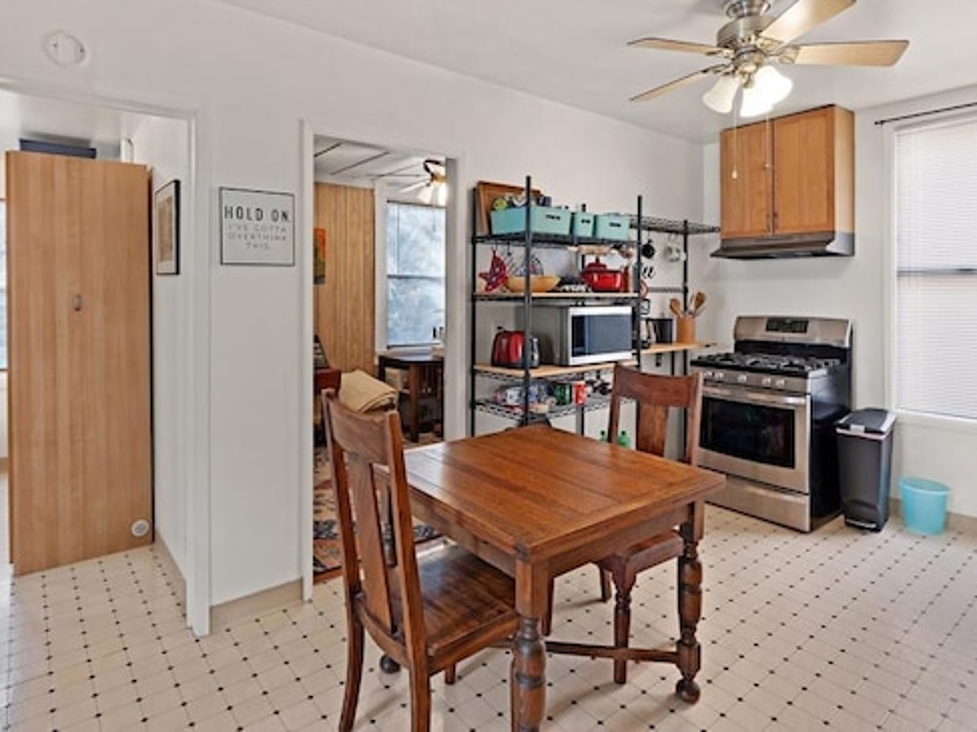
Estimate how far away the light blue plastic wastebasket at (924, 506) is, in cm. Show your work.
Edges: (923, 478), (924, 535)
Real size ≈ 32.9 cm
Size in pixels = √((924 − 923)² + (535 − 478)²) = 57 px
Focal length ≈ 590 px
Depth = focal length × real size ÷ size in pixels = 590 × 32.9 ÷ 57 = 340.5 cm
